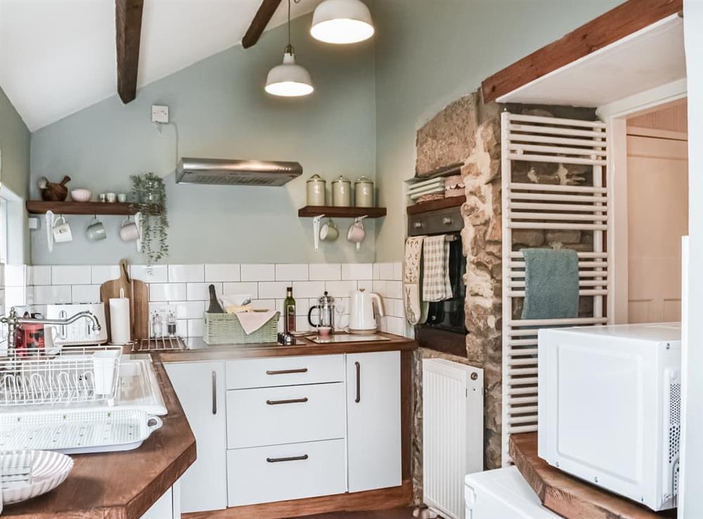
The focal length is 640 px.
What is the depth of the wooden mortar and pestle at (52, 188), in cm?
381.6
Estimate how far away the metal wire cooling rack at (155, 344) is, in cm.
383.2
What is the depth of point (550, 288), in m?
2.904
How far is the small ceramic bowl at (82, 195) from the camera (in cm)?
383.2
